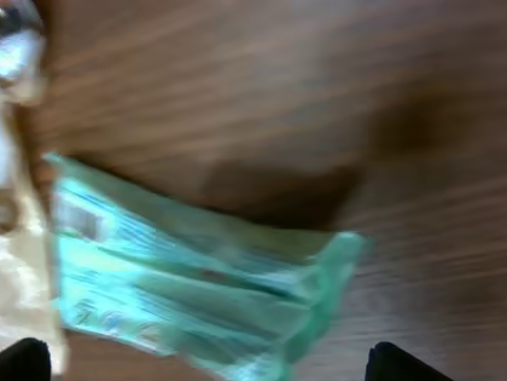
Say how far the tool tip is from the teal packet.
5 centimeters in a straight line.
